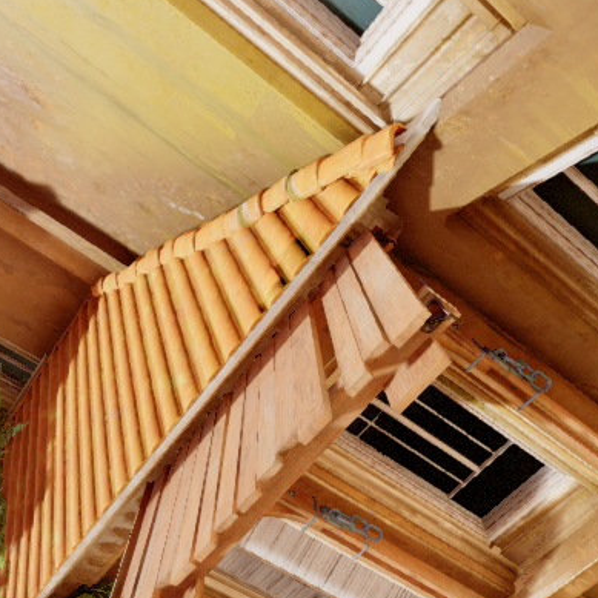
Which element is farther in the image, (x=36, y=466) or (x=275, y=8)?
(x=36, y=466)

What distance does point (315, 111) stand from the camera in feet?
10.8

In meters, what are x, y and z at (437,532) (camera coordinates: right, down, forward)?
(1.47, 2.51, 5.35)

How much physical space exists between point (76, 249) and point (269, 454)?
14.2 feet

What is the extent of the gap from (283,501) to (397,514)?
1350 mm

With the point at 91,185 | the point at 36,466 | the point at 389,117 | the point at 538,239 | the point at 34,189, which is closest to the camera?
the point at 389,117

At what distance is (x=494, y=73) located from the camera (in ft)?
8.88

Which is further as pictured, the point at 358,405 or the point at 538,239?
the point at 538,239

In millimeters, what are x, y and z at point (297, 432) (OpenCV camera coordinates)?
(-15, 726, 2661)

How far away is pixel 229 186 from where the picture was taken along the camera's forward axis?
162 inches

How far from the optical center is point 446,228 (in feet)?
12.0

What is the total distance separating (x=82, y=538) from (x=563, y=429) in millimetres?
4371

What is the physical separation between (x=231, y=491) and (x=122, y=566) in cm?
155

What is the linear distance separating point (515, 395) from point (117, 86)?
4.09 meters

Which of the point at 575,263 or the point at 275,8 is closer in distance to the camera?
the point at 275,8

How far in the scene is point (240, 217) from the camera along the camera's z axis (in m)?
4.06

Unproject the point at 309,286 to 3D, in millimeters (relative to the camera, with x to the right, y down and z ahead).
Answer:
(75, -93, 3879)

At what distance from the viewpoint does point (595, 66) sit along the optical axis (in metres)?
2.50

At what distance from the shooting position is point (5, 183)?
16.9ft

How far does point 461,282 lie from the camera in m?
4.04

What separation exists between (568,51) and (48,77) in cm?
365

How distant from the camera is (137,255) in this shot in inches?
221

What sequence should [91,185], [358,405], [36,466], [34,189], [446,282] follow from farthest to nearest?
[36,466]
[34,189]
[91,185]
[446,282]
[358,405]
